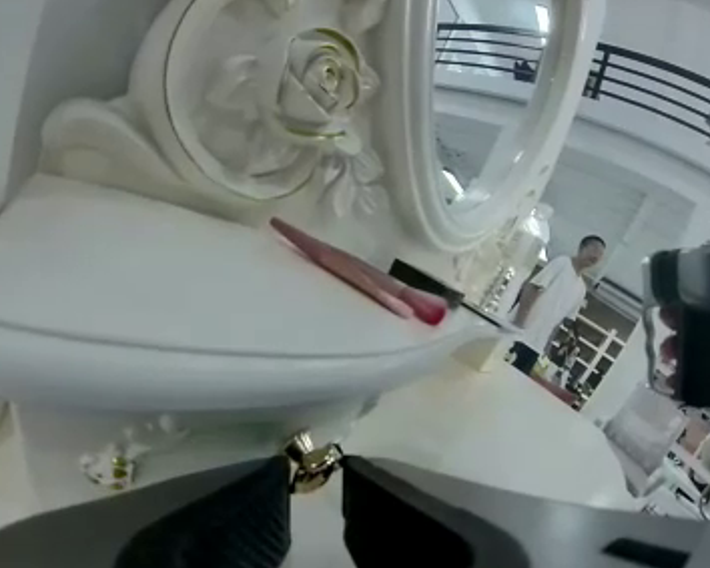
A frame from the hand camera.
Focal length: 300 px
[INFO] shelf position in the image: (139,314)
